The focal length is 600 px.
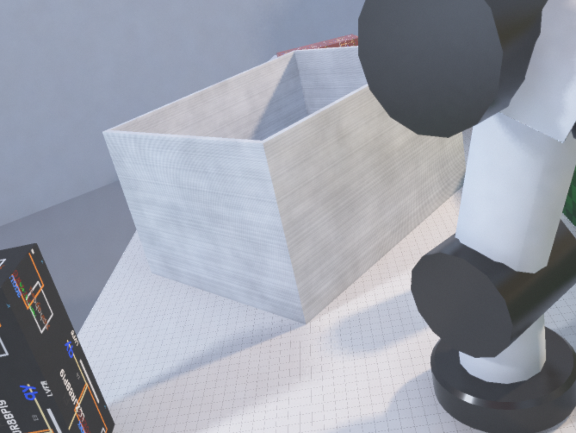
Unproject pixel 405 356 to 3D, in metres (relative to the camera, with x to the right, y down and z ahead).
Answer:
(0.118, 0.139, 0.604)

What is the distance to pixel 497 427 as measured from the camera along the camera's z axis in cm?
48.7

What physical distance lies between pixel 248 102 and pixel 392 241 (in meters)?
0.344

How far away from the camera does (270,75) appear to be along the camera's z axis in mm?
1004

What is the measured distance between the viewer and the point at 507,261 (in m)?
0.439

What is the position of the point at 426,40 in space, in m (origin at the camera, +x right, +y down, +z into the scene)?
(0.070, -0.090, 0.308)

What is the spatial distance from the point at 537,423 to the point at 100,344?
0.502 metres

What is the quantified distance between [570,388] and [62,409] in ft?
1.361

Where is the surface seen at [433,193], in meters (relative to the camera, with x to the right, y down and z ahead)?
(0.208, -0.033, 0.866)

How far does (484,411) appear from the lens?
48.5 cm

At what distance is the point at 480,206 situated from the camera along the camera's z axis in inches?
16.84

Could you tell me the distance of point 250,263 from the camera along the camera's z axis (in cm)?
70.6

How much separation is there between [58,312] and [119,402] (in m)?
0.153

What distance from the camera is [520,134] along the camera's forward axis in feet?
1.252

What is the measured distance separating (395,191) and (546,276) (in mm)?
348

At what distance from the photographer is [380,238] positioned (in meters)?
0.780

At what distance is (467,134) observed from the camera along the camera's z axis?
1129mm
